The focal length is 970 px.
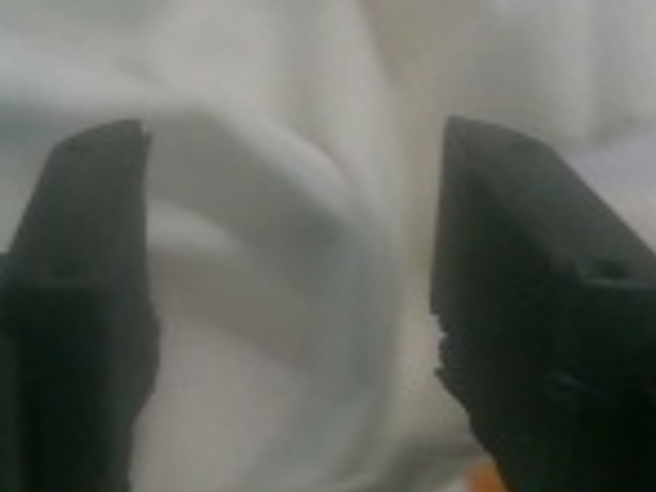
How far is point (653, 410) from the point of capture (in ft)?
0.258

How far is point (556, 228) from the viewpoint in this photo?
0.085 meters

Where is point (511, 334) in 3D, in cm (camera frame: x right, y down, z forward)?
(1.6, 0.7, 8.7)

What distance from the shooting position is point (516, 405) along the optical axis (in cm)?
8.8

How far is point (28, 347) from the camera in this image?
0.074 metres

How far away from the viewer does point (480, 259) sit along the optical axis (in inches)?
3.66

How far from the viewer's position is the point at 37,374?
7.4cm

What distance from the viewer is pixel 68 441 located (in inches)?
2.97

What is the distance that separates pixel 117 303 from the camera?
0.076 m

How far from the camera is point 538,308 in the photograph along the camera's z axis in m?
0.082
